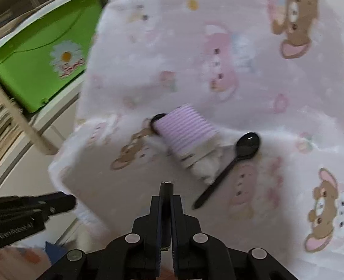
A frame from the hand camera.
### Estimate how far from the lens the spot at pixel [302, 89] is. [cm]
16.4

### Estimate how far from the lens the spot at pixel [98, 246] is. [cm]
59.8

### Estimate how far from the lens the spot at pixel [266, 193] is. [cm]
17.6

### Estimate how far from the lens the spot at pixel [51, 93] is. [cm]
49.8

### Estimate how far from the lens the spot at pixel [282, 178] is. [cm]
18.1

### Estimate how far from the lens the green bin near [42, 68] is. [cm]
44.0

